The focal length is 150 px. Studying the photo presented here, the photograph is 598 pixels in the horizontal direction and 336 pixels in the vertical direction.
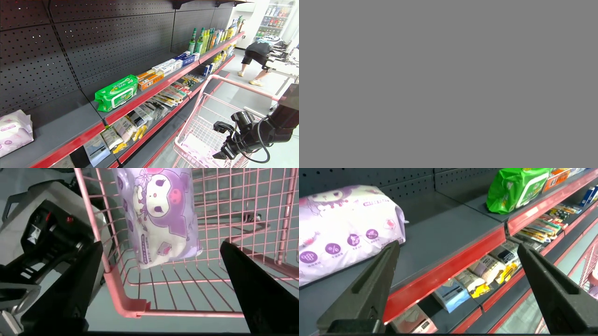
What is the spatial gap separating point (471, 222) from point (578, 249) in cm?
201.4

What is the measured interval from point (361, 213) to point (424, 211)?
221 mm

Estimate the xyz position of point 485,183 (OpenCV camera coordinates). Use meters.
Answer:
(0.148, -0.282, 0.604)

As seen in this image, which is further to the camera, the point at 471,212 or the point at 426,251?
the point at 471,212

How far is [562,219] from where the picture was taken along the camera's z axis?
1.14 metres

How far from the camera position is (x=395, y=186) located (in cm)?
48.5

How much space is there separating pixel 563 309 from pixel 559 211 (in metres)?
1.48

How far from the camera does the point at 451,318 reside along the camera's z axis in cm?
64.1

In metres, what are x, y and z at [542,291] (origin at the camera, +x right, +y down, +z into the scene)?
(0.059, 0.023, 0.096)

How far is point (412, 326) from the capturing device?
0.59m

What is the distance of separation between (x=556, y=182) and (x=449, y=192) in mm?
385

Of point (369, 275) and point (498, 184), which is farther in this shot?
point (498, 184)

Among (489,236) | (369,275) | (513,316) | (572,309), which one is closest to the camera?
(572,309)

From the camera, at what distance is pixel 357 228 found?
25.7cm

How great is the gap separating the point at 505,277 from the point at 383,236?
0.64 m

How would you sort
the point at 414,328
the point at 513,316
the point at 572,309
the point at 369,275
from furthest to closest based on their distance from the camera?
1. the point at 513,316
2. the point at 414,328
3. the point at 369,275
4. the point at 572,309

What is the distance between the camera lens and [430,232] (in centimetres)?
36.5

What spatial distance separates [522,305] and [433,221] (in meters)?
1.11

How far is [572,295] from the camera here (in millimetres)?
79

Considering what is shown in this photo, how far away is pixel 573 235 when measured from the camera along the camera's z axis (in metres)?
1.56

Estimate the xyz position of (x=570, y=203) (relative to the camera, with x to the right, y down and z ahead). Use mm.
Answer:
(1081, -452, 1344)

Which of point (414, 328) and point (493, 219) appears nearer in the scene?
point (493, 219)

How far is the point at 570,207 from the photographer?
1282mm
